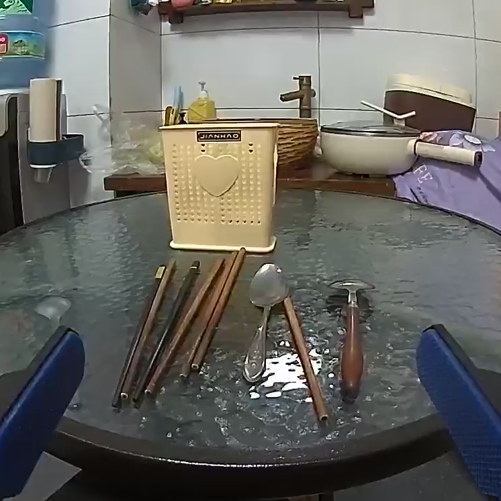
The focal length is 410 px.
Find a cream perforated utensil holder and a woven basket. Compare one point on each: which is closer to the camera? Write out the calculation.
Cream perforated utensil holder: at (219, 166), depth: about 49.1 cm
Woven basket: at (298, 133), depth: about 111.2 cm
Compare the depths: 49.1 < 111.2
Closer: cream perforated utensil holder
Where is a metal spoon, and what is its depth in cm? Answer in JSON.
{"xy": [268, 288], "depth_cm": 37.1}
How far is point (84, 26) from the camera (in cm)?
110.6
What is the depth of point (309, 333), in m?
0.321
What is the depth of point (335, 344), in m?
0.302
